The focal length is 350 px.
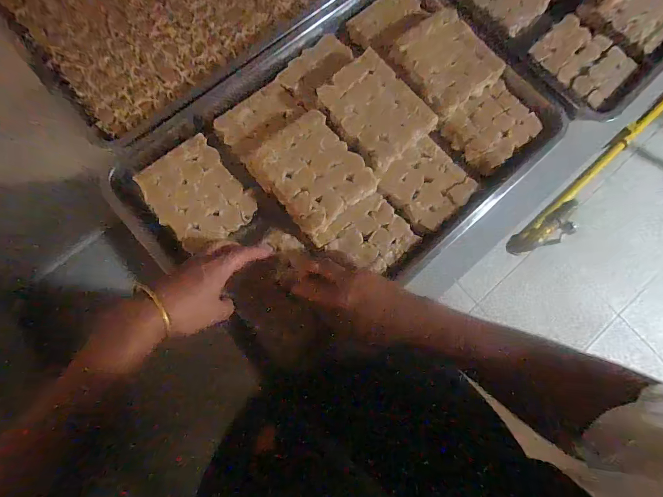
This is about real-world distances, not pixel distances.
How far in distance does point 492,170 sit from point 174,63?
1.635ft

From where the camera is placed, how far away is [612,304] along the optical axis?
1.42 meters

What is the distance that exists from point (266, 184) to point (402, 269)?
0.22 m

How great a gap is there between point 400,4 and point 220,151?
0.37m

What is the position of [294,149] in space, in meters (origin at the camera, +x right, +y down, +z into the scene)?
(-0.051, -0.135, 0.471)

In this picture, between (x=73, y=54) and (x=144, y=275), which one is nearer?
(x=144, y=275)

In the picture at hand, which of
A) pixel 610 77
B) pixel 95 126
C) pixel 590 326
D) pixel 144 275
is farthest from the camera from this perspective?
pixel 590 326

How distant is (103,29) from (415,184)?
51.4 cm

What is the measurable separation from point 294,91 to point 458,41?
0.25 meters

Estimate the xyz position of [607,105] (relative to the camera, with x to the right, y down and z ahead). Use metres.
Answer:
(0.431, -0.223, 0.538)

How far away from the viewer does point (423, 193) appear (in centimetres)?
50.1

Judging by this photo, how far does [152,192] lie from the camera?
47.7 centimetres

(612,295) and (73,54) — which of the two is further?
(612,295)

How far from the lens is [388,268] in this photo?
48.1 centimetres

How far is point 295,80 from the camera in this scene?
0.52 meters

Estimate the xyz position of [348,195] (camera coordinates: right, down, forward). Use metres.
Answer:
(0.023, -0.072, 0.467)

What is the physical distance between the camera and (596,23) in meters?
0.57

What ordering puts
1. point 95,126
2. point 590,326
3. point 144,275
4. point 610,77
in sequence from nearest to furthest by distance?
point 144,275 → point 95,126 → point 610,77 → point 590,326

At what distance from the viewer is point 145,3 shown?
52.4 cm

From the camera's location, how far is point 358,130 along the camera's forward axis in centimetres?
48.4

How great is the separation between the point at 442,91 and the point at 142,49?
1.462 ft

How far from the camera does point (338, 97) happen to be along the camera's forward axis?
0.48m
